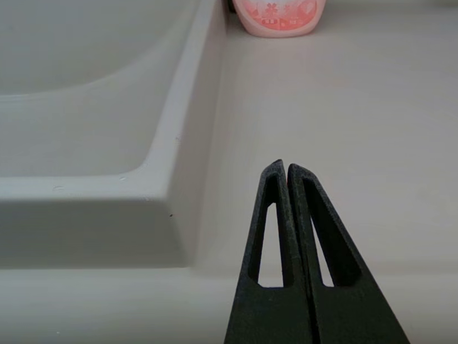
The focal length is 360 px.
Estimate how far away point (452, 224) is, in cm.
22.5
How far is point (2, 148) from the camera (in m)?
0.366
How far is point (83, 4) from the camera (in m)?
0.393
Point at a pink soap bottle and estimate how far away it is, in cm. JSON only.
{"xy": [280, 12], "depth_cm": 38.4}
